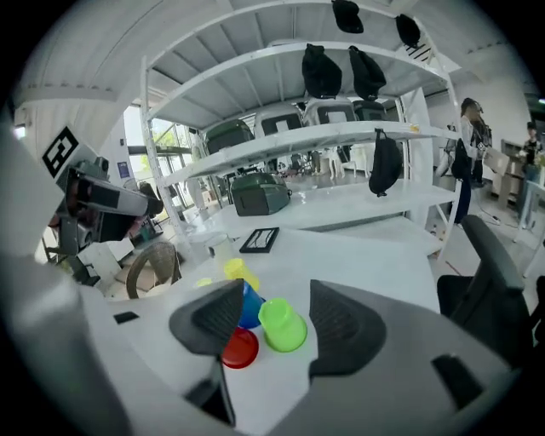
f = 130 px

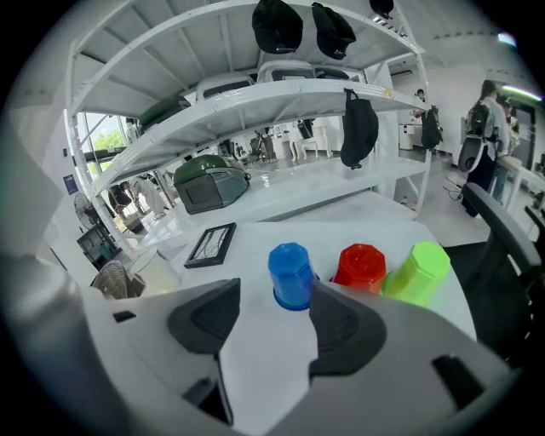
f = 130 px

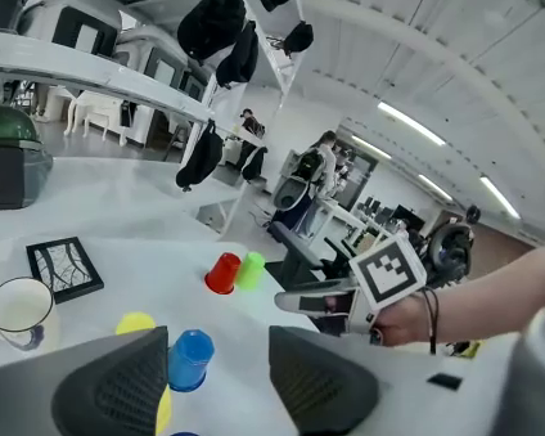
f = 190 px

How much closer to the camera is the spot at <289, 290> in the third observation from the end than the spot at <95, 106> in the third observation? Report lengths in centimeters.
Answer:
201.3
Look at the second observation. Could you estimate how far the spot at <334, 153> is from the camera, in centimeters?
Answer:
312.7
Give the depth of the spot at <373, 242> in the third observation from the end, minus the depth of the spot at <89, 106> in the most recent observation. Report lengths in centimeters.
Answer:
-191.7
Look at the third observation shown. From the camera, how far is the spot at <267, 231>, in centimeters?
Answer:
293.7
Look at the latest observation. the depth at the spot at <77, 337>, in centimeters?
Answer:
14.9
